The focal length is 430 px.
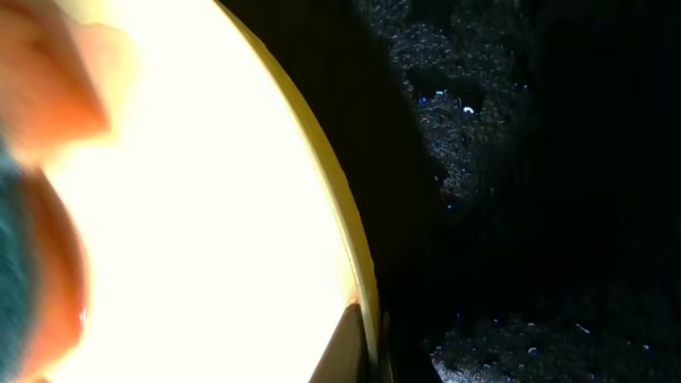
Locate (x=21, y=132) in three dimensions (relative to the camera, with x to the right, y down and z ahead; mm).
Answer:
(-87, -16, 121)

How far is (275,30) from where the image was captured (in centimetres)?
9.6

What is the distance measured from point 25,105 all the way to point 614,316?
0.494 feet

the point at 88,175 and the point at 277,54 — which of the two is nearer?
the point at 277,54

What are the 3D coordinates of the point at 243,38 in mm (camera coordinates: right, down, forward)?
(-20, -32, 91)

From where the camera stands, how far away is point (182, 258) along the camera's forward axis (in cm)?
12.6

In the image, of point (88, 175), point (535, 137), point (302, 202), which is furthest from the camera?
point (88, 175)

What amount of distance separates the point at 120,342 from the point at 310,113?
0.113 m

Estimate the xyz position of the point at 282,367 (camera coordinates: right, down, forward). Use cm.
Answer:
(-1.5, 4.8, 11.7)

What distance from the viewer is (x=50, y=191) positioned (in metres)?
0.143

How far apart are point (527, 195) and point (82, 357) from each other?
0.163m

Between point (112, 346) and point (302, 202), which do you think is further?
point (112, 346)

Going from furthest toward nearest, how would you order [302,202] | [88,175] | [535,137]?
[88,175] > [302,202] > [535,137]

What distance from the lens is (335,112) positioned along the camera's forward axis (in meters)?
0.094

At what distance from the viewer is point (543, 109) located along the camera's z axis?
75 mm

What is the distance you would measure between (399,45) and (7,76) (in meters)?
0.106

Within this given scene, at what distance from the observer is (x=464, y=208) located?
0.086 m

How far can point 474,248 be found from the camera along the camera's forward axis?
8.7cm

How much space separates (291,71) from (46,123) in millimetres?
76

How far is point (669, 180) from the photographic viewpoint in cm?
6.9

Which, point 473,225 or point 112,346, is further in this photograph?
point 112,346

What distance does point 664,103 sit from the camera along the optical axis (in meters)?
0.066

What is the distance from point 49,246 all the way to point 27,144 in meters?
0.038
